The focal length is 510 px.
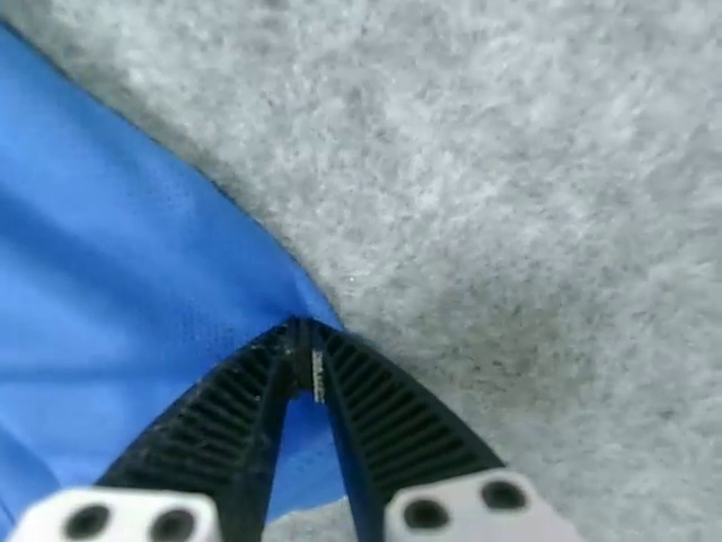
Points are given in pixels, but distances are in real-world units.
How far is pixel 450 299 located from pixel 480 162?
0.104ft

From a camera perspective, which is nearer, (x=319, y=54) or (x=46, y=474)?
(x=319, y=54)

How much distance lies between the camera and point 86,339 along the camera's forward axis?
0.388ft

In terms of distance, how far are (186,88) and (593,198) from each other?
8.0 cm

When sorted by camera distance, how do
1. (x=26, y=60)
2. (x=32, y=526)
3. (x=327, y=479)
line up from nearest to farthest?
(x=32, y=526), (x=26, y=60), (x=327, y=479)

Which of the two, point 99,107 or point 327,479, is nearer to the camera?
point 99,107

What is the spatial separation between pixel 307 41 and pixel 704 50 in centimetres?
6.8

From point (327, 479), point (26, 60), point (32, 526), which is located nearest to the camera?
point (32, 526)

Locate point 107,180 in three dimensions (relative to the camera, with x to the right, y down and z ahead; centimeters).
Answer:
(-4.9, -1.7, 10.2)

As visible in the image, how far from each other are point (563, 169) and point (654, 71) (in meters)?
0.022

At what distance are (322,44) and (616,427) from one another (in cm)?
11.3

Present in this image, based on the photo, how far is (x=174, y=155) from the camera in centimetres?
10.1

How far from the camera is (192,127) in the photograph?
0.324ft

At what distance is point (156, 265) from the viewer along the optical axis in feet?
0.363

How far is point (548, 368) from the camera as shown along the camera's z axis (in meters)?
0.121

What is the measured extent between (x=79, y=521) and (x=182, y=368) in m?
0.051

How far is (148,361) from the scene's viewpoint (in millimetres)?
121

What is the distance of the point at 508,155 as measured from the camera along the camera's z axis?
0.321 feet

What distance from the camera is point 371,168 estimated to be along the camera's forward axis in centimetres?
10.0

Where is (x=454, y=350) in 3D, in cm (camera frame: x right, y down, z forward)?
(2.3, 2.0, 12.0)

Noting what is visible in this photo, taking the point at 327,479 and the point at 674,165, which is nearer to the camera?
the point at 674,165

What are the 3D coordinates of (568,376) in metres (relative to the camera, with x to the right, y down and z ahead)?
(0.051, 0.026, 0.122)

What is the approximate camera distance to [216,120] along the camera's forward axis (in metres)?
0.097
